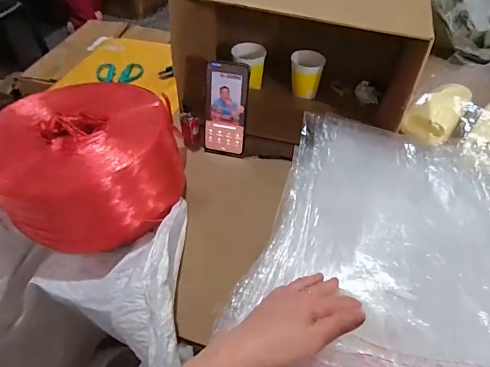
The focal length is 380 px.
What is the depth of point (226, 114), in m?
0.67
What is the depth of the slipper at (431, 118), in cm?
79.6
